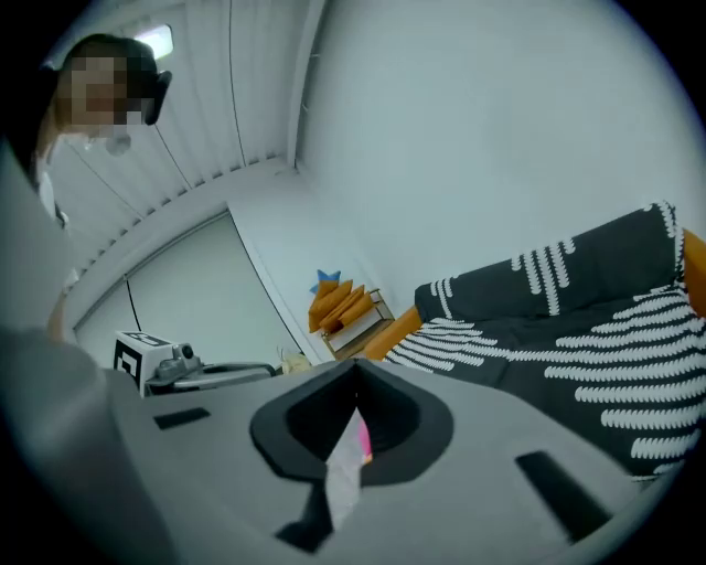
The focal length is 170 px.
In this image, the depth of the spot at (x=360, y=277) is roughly 186.7 cm.
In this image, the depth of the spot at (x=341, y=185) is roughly 153.2 cm.
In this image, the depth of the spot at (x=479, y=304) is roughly 83.8 cm.
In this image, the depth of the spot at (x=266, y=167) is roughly 178.3 cm.
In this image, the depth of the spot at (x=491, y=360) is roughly 55.0 cm.
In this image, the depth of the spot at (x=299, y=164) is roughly 194.2 cm.
